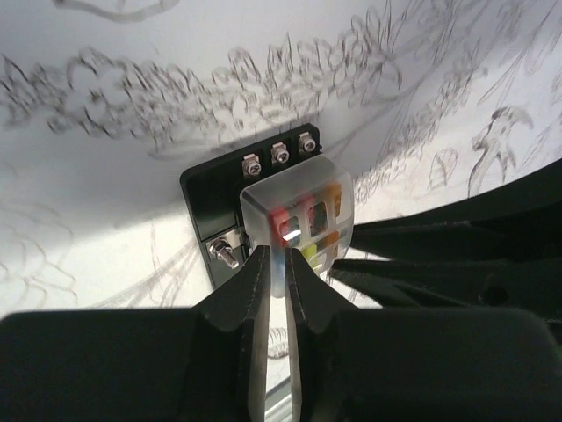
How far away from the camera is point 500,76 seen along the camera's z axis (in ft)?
0.83

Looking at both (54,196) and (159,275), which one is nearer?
(54,196)

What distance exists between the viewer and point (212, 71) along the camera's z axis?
0.413 feet

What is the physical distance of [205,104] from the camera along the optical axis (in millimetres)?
130

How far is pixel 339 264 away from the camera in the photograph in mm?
174

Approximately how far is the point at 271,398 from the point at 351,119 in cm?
25.8

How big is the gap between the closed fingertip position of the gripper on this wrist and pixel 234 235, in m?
0.03

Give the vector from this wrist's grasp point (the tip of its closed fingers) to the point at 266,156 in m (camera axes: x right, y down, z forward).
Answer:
(0.000, -0.043, 0.004)

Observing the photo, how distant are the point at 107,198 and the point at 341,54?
4.62 inches

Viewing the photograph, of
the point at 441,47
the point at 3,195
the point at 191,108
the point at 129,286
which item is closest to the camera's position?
the point at 3,195

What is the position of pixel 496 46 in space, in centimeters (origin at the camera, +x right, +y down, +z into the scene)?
(14.5, -11.2, 23.0)

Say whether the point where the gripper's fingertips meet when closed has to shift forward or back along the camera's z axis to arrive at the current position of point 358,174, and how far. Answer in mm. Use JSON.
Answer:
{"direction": "forward", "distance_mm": 62}

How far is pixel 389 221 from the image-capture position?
176mm

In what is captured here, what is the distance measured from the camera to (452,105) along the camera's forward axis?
23.6 centimetres

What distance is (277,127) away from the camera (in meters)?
0.16

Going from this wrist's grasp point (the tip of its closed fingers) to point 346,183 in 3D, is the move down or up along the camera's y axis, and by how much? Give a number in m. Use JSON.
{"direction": "up", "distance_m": 0.031}

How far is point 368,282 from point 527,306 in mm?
65

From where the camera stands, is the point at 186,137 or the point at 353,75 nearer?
the point at 186,137

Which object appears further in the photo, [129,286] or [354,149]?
[354,149]

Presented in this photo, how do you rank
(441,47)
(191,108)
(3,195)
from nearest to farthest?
(3,195)
(191,108)
(441,47)

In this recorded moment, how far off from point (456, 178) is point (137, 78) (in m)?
0.28

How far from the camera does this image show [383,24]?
0.532ft

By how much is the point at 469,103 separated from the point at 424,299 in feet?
0.55

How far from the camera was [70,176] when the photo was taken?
115 millimetres

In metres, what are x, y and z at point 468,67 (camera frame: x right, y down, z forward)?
(0.122, -0.095, 0.223)

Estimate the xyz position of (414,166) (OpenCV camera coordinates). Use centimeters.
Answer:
(9.5, -3.3, 24.5)
